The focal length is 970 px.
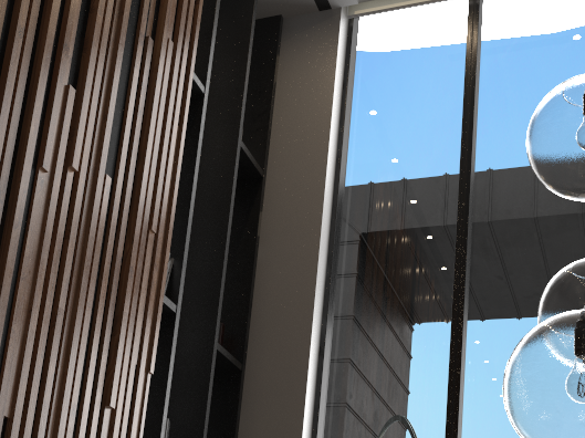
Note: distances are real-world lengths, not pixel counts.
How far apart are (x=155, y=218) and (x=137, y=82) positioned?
2.06ft

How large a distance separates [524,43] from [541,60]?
179mm

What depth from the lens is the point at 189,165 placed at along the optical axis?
565 centimetres

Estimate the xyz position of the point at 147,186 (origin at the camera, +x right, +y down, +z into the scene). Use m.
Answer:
(-0.69, -0.15, 4.69)

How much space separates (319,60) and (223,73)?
753 millimetres

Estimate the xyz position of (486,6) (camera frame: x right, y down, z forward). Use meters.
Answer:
(1.27, -1.36, 7.03)

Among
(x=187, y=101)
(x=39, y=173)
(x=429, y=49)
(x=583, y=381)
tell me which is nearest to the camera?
(x=583, y=381)

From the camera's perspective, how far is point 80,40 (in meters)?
4.30

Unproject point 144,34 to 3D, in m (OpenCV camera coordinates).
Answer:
(-0.71, -0.85, 4.83)

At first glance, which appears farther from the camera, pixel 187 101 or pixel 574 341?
pixel 187 101

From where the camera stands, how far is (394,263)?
20.9 ft

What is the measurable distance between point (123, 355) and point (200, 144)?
1764 millimetres

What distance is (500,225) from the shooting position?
6237 millimetres

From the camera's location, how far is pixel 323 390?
6.04 metres

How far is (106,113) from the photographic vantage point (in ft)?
14.4

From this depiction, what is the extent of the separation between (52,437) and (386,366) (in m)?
2.79

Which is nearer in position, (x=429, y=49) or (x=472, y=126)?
(x=472, y=126)

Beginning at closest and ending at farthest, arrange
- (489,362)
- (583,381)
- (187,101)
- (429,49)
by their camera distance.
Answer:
1. (583,381)
2. (187,101)
3. (489,362)
4. (429,49)

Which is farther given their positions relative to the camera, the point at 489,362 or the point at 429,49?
the point at 429,49

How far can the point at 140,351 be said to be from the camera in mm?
4486

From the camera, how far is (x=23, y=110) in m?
3.84

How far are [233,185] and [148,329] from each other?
176cm

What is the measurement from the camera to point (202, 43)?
6.02 m
